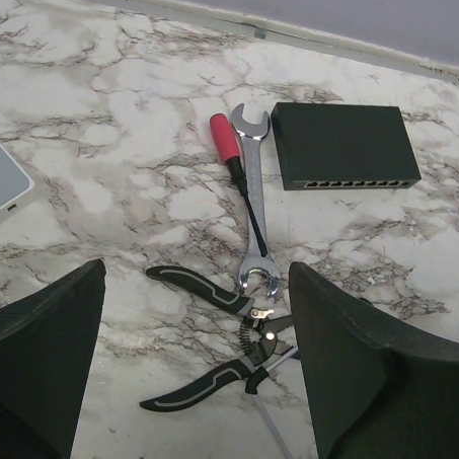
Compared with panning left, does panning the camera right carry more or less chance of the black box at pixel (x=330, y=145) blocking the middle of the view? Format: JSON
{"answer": "more"}
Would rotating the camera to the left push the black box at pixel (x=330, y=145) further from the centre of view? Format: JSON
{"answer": "yes"}
